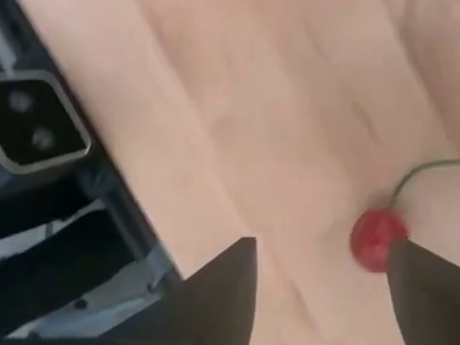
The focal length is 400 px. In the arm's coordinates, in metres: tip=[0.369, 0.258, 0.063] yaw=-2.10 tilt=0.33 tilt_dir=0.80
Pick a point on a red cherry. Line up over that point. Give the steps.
Red cherry: pixel (377, 235)
Going straight down, the gripper lands at: (365, 182)
Gap right in the picture ≈ 0.008 m
Gap up in the picture ≈ -0.017 m
Picture right, in the arm's axes = (cos(yaw), sin(yaw)) = (cos(-2.10), sin(-2.10)) = (-0.505, -0.863)
Picture up, in the arm's axes = (-sin(yaw), cos(yaw)) = (0.863, -0.505)
Move = gap right * picture right + gap up * picture up = 0.008 * (-0.505, -0.863) + (-0.017) * (0.863, -0.505) = (-0.019, 0.002) m
Target = tip + move = (0.369, 0.258) + (-0.019, 0.002) = (0.350, 0.260) m
Distance to move = sqrt((-0.019)^2 + 0.002^2) = 0.019 m
Lined up before the move (within 0.02 m)? 0.019 < 0.02, so yes
